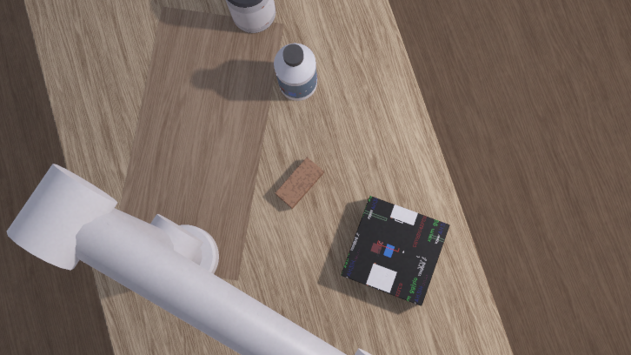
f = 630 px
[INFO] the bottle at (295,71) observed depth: 0.937m
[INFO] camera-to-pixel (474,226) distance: 1.839m
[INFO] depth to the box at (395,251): 0.963m
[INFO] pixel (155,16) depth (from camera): 1.074m
